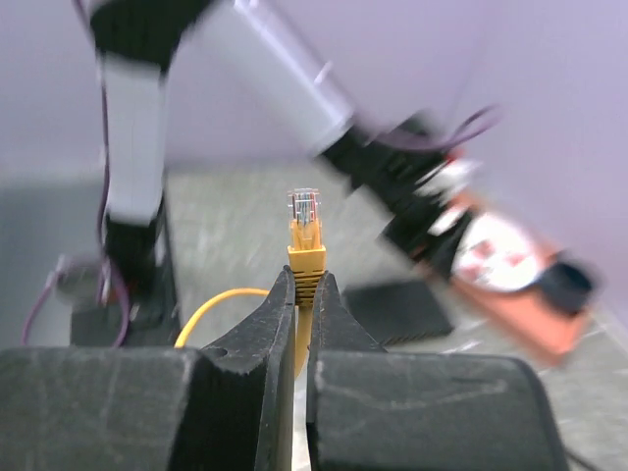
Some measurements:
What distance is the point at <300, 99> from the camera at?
About 395 millimetres.
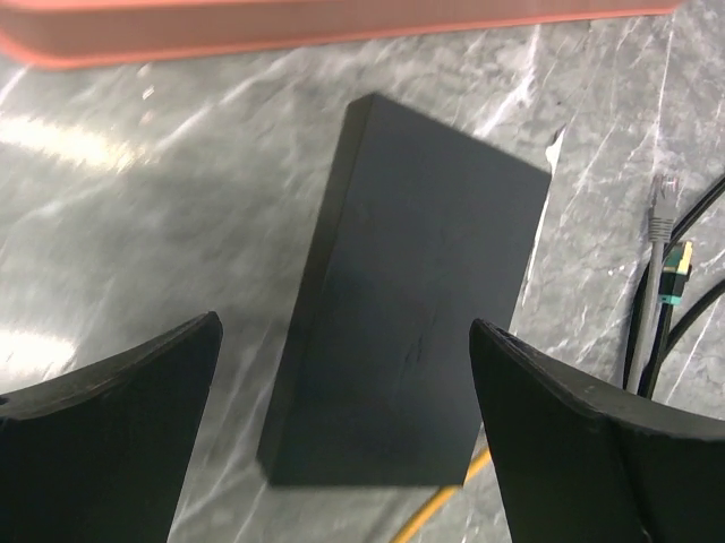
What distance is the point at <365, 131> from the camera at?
About 165 millimetres.
